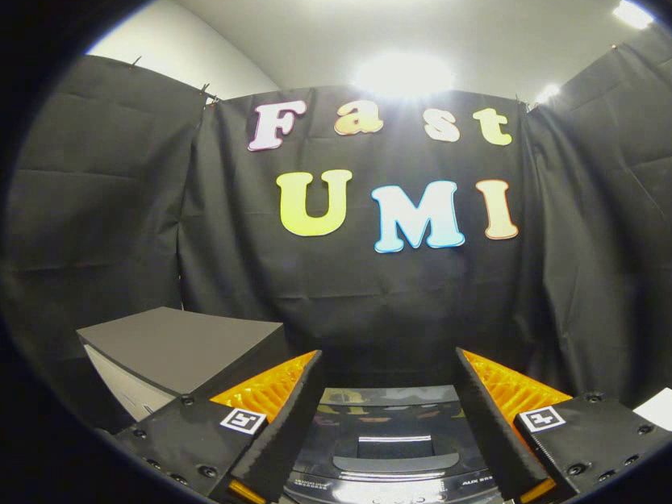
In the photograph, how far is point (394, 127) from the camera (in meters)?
1.087

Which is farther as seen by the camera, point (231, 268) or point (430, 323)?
point (231, 268)

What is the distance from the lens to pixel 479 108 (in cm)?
103.2

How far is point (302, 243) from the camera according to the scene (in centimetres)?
110.4

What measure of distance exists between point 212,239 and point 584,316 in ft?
4.965

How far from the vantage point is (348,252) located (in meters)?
1.062

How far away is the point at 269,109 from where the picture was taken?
1179 mm

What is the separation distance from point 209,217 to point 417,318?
1011mm

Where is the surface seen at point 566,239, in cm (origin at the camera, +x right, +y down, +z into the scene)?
(86.0, -5.9, 71.7)

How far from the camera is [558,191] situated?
77.3 centimetres

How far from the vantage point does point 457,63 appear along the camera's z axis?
5.818ft

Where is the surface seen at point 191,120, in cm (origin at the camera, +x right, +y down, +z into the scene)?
(-81.2, -76.4, 106.8)

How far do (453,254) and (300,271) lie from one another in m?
0.631

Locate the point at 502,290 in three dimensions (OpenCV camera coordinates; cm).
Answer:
(68.1, 19.0, 93.0)

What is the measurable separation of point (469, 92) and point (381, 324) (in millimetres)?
1439

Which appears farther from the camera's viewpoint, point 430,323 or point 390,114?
point 390,114

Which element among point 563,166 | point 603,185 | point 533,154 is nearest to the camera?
point 603,185

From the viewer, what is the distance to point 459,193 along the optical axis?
3.282ft

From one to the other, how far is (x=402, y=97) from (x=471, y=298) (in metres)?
1.161

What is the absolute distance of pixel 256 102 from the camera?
1.187 m

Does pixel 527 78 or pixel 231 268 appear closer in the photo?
pixel 231 268

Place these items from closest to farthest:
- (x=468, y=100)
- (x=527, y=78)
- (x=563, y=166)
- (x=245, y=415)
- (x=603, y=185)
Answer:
(x=245, y=415) < (x=603, y=185) < (x=563, y=166) < (x=468, y=100) < (x=527, y=78)

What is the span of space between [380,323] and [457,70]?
9.246 feet
